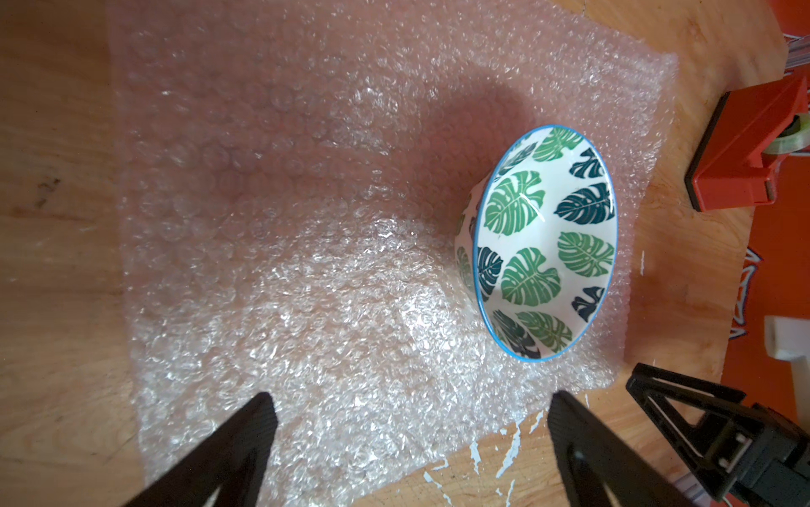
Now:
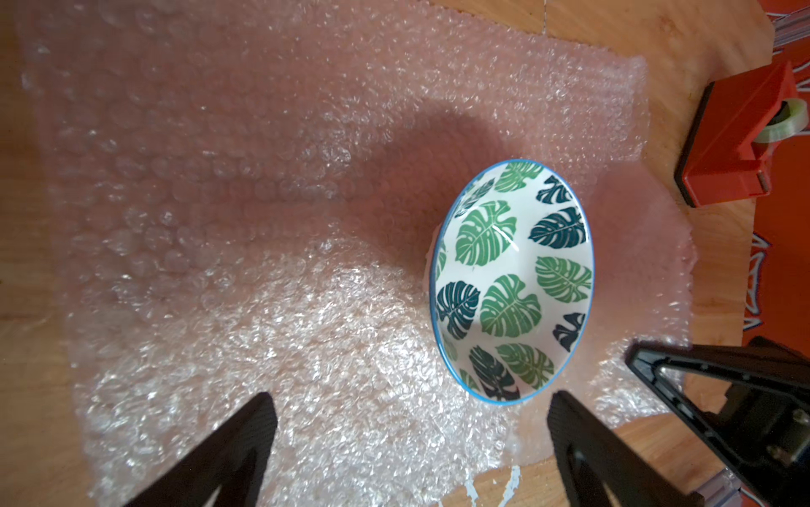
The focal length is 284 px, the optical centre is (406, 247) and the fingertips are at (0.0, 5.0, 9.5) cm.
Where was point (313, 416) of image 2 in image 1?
[341, 358]
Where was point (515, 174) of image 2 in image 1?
[556, 142]
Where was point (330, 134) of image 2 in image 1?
[382, 81]
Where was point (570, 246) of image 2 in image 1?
[595, 222]
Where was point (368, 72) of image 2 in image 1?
[422, 24]
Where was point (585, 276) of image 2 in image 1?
[607, 252]
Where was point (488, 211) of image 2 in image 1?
[519, 181]
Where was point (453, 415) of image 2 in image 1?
[467, 377]
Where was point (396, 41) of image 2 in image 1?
out of view
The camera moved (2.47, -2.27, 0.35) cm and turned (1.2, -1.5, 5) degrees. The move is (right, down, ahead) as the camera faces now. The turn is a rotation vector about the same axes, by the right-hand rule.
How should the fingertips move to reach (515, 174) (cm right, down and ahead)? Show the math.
Same point in image 1: (556, 142)
Lens distortion: small
Corrected for the turn = (556, 142) rotated by (-1.2, 1.5, -5) degrees = (555, 134)
Disparity in x = 555 - 515 = 40 px
Pixels from centre = 555 - 406 = 149 px
Depth = (focal length * move right - pixels from centre * move ahead) / disparity = (284 * 2.47 - 149 * 0.35) / 40 = (701.48 - 52.15) / 40 = 649.33 / 40 = 16.2 cm
Right of the camera: about 6.2 cm
Down from the camera: about -3.9 cm
From the fingertips = (right, down, depth) - fingertips = (6.2, -3.9, 16.2) - (0.0, 5.0, 9.5) = (6.2, -8.9, 6.7) cm
Is that point where the fingertips would close? no
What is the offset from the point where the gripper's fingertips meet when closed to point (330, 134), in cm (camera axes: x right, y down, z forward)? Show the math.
Same point in image 1: (382, 81)
Lens distortion: small
Corrected for the turn = (382, 81) rotated by (-1.2, 1.5, -5) degrees = (376, 92)
Disparity in x = 376 - 330 = 46 px
Pixels from centre = 376 - 406 = -30 px
Depth = (focal length * move right - pixels from centre * move ahead) / disparity = (284 * 2.47 - (-30) * 0.35) / 46 = (701.48 - (-10.5)) / 46 = 711.98 / 46 = 15.5 cm
Right of the camera: about -4.2 cm
Down from the camera: about -5.8 cm
From the fingertips = (right, down, depth) - fingertips = (-4.2, -5.8, 15.5) - (0.0, 5.0, 9.5) = (-4.2, -10.8, 6.0) cm
Is that point where the fingertips would close? no
